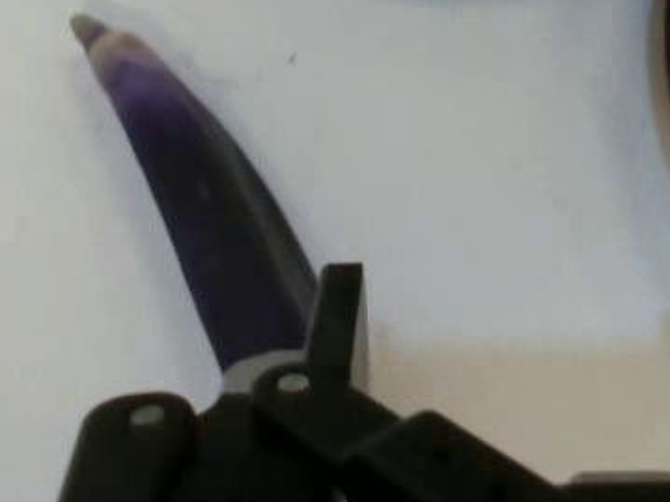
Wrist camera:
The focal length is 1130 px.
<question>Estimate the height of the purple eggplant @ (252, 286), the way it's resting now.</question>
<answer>3.8 cm</answer>
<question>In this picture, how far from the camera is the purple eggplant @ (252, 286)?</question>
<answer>39.0 cm</answer>
